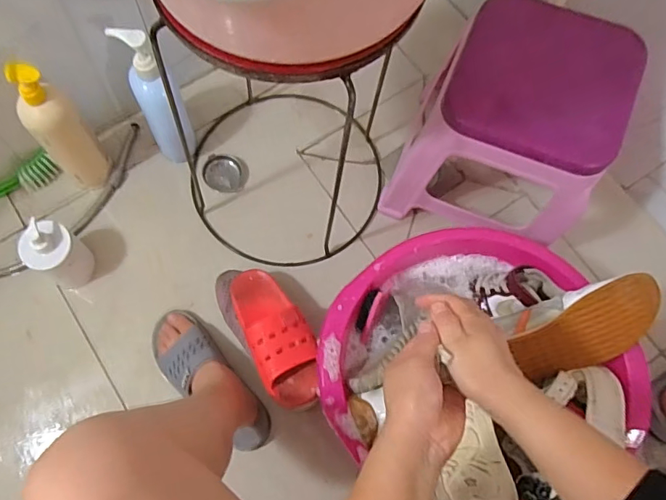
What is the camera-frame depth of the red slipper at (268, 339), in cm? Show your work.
Opposite edges: (246, 269), (310, 406)
True span across the view: about 22.7 cm
Span in pixels = sqrt((310 - 246)^2 + (406 - 269)^2) = 151 px
Focal length: about 490 px
Depth = focal length * true span / span in pixels = 490 * 22.7 / 151 = 73.7 cm
